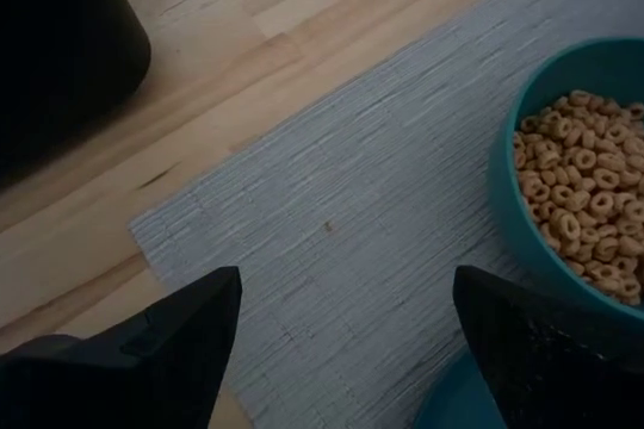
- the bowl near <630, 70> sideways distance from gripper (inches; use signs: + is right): +6.4
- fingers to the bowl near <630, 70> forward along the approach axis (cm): 13.0
